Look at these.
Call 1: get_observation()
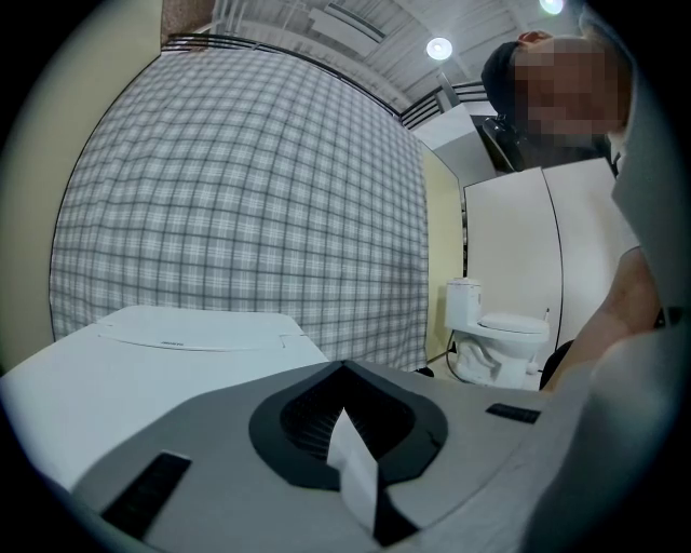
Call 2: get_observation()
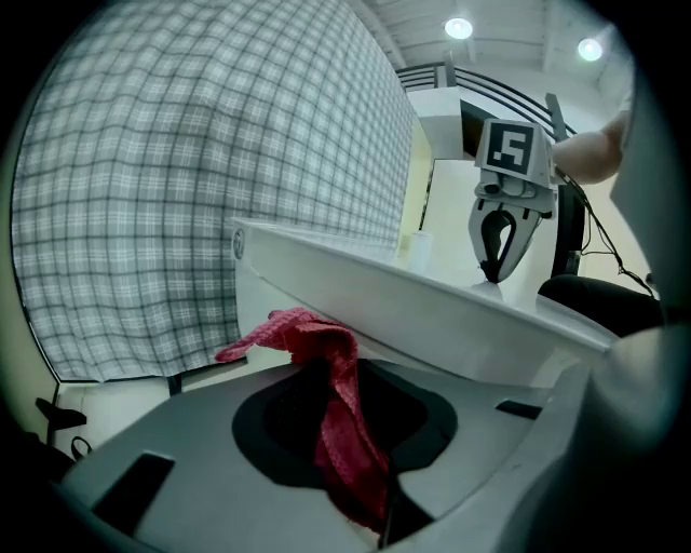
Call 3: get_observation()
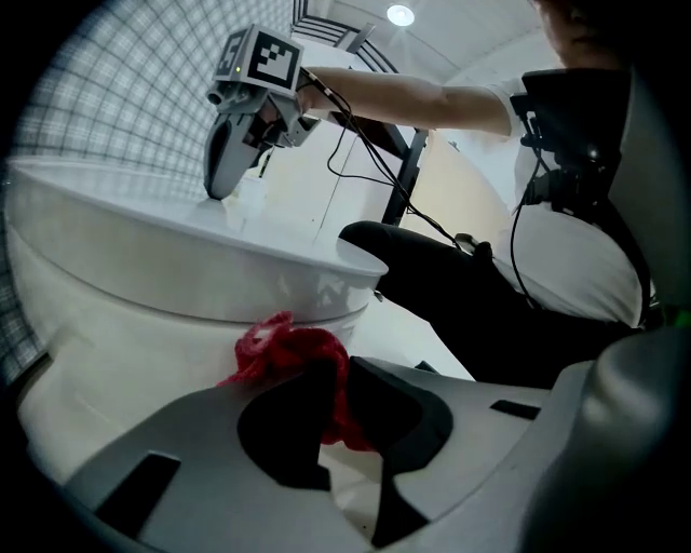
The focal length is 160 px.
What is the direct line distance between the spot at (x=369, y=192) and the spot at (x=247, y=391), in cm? 222cm
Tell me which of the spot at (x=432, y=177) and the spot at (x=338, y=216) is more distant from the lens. The spot at (x=338, y=216)
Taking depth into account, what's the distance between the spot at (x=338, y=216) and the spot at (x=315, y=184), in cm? 48cm
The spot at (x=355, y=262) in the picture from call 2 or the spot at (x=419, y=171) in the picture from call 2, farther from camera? The spot at (x=419, y=171) in the picture from call 2
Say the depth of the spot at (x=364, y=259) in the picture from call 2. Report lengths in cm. 11cm
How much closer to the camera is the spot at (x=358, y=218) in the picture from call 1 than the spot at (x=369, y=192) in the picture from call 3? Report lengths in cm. 130cm
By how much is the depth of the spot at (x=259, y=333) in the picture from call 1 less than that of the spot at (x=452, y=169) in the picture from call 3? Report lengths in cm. 115cm
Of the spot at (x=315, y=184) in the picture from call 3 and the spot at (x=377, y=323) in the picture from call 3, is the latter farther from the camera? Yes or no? No
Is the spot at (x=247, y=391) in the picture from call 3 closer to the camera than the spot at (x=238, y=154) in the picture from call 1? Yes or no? Yes
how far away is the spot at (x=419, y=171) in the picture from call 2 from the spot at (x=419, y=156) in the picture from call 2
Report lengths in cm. 15cm
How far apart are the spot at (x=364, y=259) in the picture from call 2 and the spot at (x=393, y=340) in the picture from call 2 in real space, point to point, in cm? 6cm
